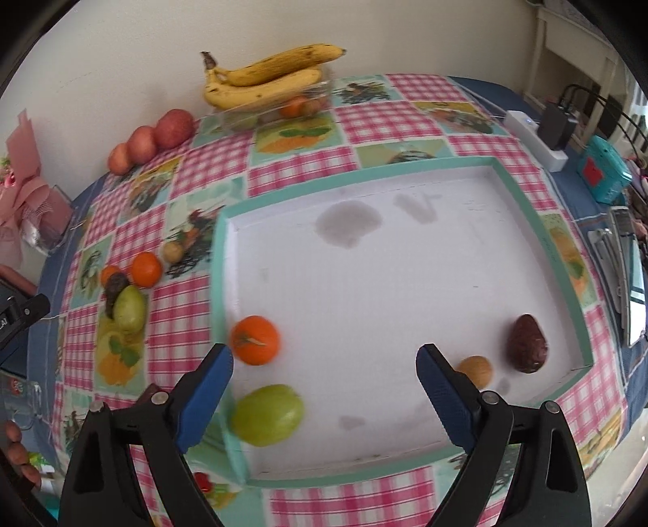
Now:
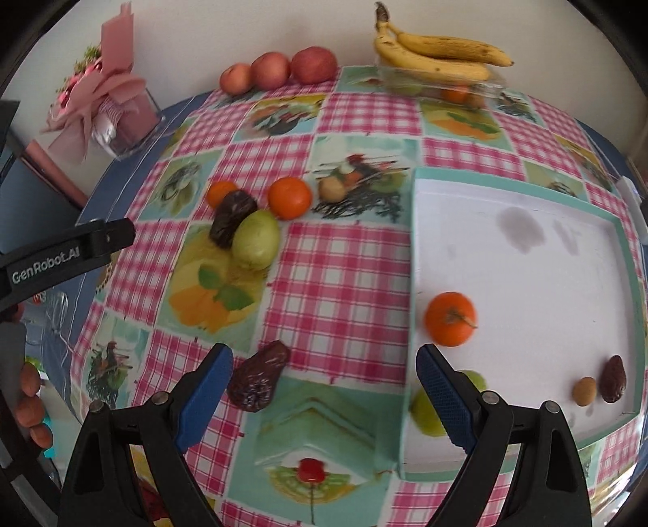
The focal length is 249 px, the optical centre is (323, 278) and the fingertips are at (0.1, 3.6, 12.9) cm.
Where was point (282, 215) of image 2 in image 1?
[144, 285]
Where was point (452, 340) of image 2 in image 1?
[254, 360]
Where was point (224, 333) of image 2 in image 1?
[129, 385]
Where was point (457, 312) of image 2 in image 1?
[243, 336]
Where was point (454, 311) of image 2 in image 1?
[241, 335]
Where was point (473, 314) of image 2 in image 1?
[272, 331]
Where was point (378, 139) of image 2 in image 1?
[211, 189]
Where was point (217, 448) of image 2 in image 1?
[144, 473]
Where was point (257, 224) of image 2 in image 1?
[123, 300]
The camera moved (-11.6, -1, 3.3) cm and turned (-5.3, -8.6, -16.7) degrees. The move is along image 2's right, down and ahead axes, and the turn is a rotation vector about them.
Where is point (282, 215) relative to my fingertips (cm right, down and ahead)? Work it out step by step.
In image 1: (144, 285)
Lens distortion: too large to triangulate
Depth by eye ≈ 20.6 cm
Right of the camera ≈ -3.4 cm
Down from the camera ≈ -5.4 cm
Offset = (right, down, depth) - fingertips = (-3.4, -5.4, 20.6) - (0.1, 3.6, 12.9) = (-3.5, -9.0, 7.7) cm
If I closed now, would that point be between the fingertips? no
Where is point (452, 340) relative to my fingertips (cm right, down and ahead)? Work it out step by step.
In image 1: (254, 360)
Lens distortion: too large to triangulate
Depth by eye ≈ 13.6 cm
Right of the camera ≈ 8.0 cm
Down from the camera ≈ 3.8 cm
Offset = (right, down, depth) - fingertips = (8.0, 3.8, 13.6) - (0.1, 3.6, 12.9) = (7.9, 0.2, 0.7) cm
If I closed now, would that point be between the fingertips? no
